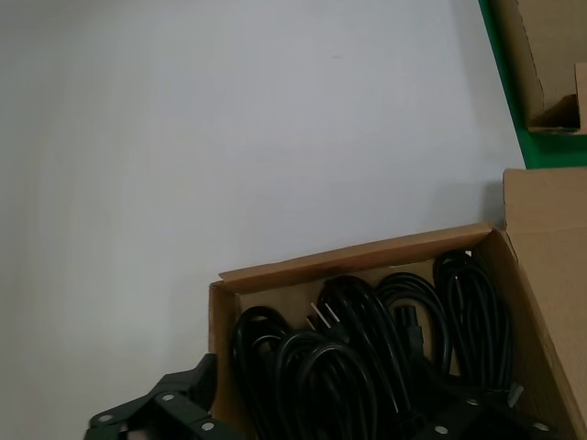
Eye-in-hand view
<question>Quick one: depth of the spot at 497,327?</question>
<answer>8.9 in</answer>
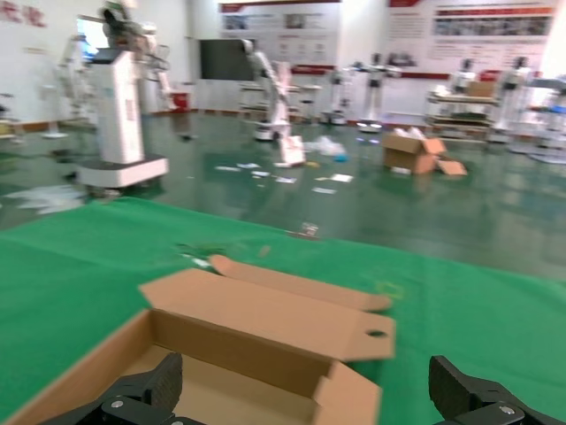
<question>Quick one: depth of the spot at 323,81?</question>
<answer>232.5 in</answer>
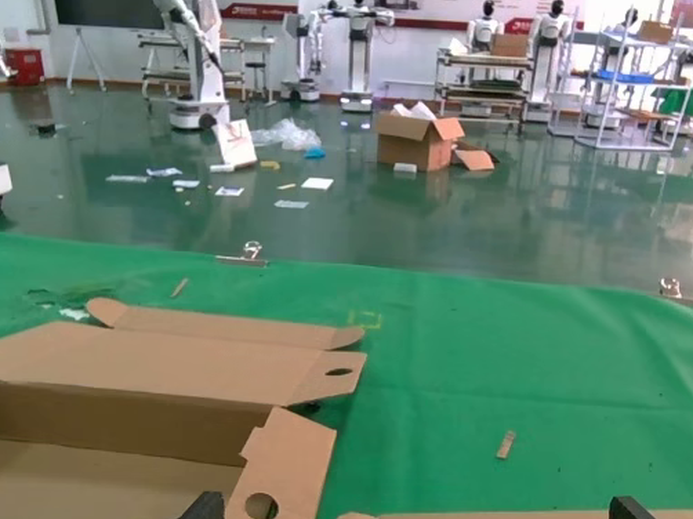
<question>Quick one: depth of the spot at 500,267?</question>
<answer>103.8 in</answer>
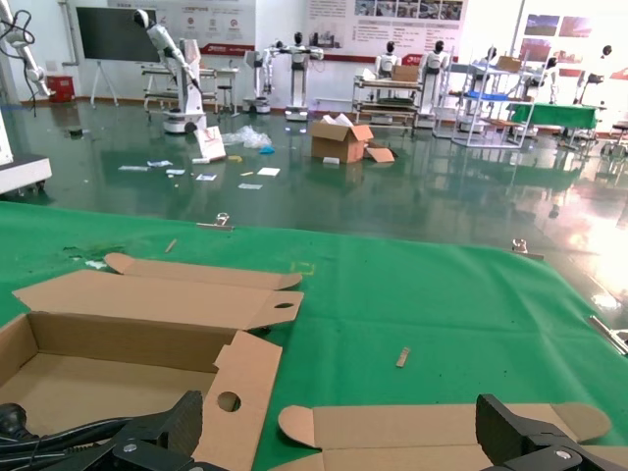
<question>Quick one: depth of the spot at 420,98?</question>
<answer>209.2 in</answer>
